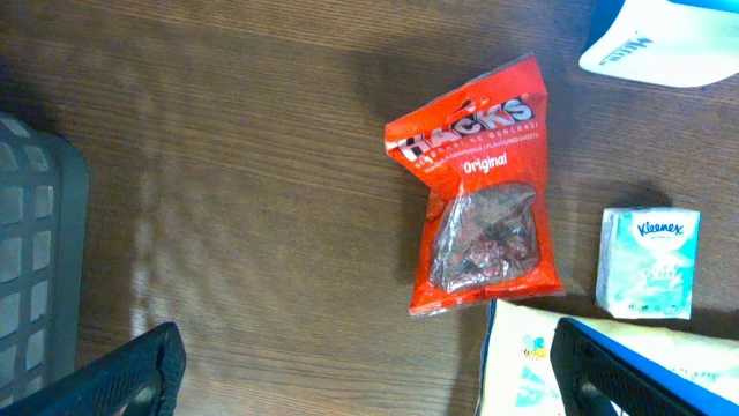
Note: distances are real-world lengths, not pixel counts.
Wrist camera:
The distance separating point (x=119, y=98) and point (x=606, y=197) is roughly 37.5 centimeters.
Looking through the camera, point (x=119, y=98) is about 28.7 centimeters away.
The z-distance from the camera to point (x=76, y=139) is 29.3 centimeters.
